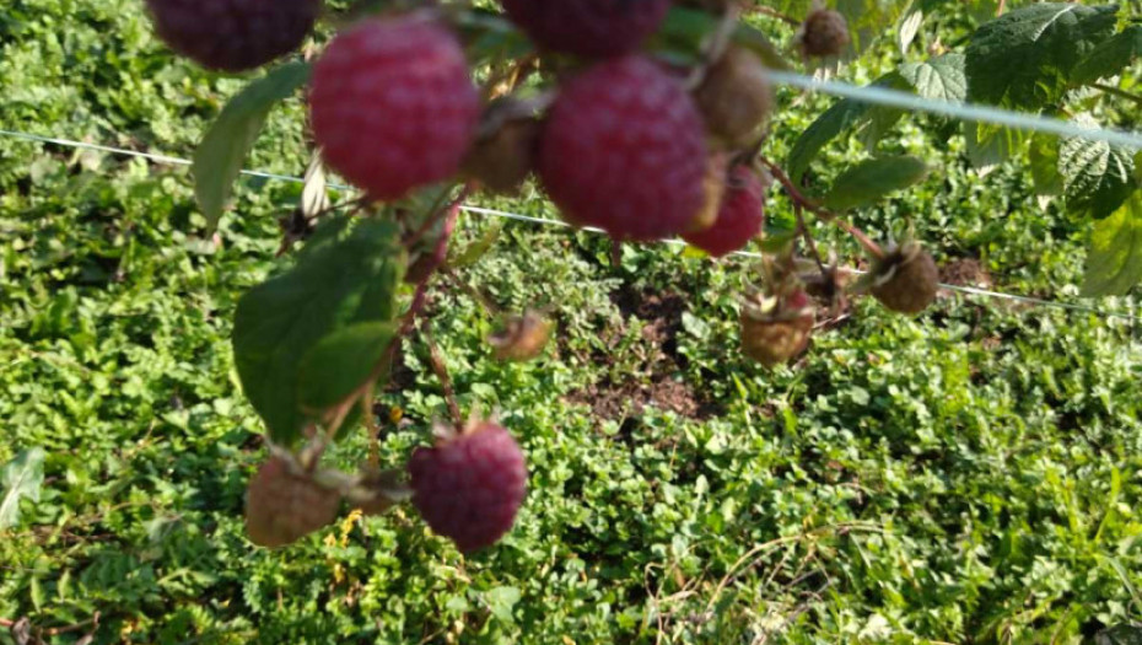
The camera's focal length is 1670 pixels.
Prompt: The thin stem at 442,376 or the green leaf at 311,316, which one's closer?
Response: It's the green leaf.

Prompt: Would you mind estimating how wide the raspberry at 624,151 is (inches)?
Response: Around 0.8 in, I'd say.

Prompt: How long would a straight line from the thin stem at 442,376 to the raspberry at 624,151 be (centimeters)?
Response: About 11.1 cm, straight-line.

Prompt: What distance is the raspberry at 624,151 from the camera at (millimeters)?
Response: Maybe 183 mm.

